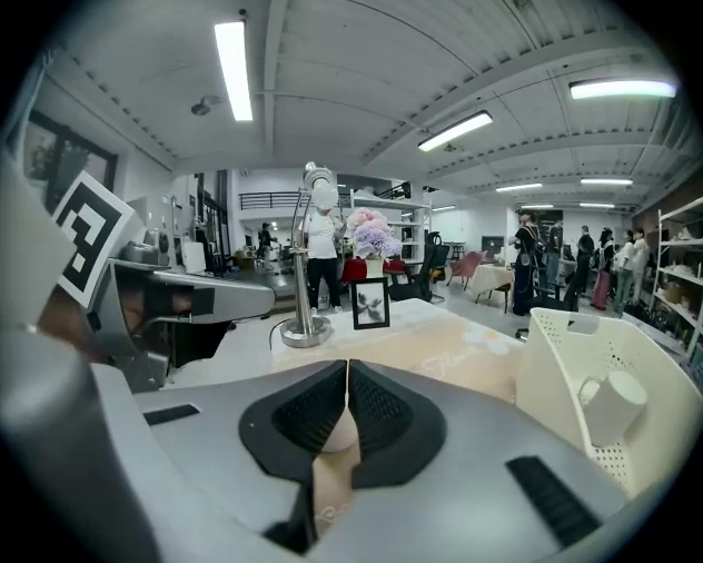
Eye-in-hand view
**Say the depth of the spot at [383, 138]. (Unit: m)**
2.39

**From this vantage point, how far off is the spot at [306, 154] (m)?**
2.78

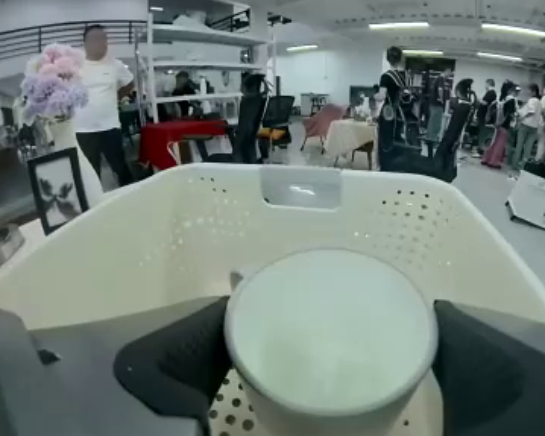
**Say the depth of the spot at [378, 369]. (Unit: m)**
0.06

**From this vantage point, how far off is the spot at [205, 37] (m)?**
2.58

